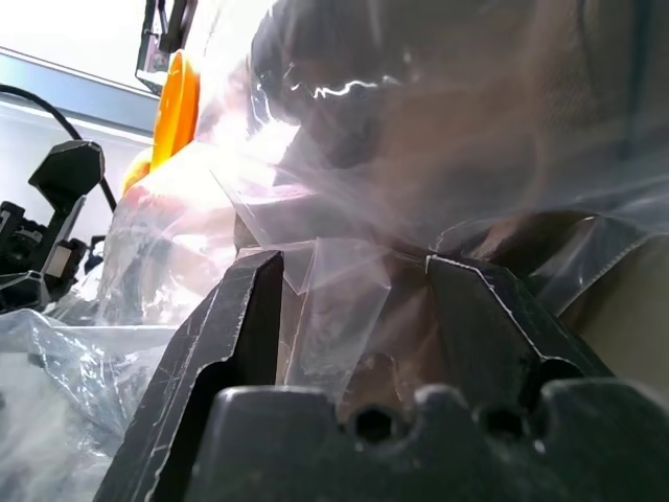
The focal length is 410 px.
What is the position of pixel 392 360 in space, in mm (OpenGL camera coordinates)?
(17, -30, -114)

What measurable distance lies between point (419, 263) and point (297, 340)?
0.132 ft

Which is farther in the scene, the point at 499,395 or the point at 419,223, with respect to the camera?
the point at 419,223

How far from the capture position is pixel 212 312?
0.237 feet

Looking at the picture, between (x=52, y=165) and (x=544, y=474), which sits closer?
(x=544, y=474)

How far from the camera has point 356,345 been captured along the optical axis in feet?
0.37

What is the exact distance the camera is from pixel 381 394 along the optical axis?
0.11 m

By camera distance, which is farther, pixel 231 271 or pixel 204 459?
pixel 231 271

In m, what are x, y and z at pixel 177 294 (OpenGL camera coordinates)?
(-0.061, -0.017, -0.162)

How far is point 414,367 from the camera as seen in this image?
0.11 metres

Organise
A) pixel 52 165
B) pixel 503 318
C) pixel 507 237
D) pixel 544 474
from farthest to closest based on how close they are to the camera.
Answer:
pixel 52 165 → pixel 507 237 → pixel 503 318 → pixel 544 474

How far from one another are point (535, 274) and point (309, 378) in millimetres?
64

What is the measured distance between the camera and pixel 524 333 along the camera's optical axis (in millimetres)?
67

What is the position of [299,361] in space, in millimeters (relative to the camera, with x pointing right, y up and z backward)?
(-9, -30, -115)

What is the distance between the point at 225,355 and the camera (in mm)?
63

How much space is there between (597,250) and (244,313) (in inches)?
2.98

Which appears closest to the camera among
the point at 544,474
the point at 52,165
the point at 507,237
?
the point at 544,474

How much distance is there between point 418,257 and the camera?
0.11m

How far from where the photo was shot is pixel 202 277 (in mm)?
157

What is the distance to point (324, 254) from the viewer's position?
0.376ft

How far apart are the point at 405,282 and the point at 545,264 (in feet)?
0.11
